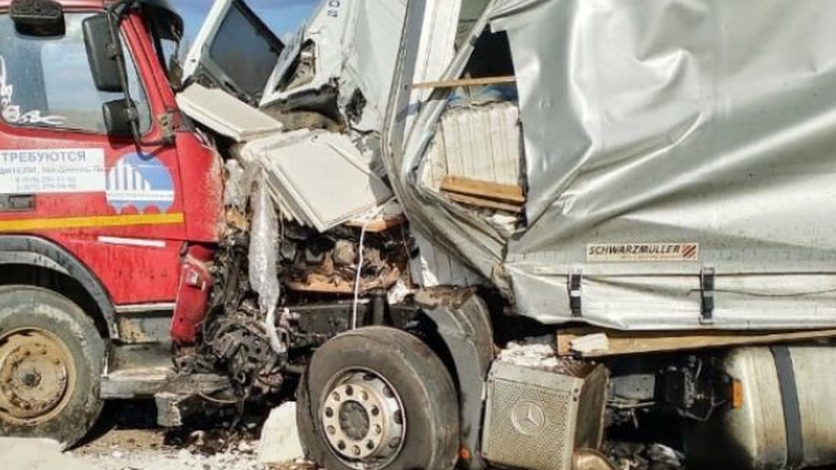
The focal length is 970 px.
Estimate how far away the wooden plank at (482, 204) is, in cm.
469.5
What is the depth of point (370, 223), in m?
5.113
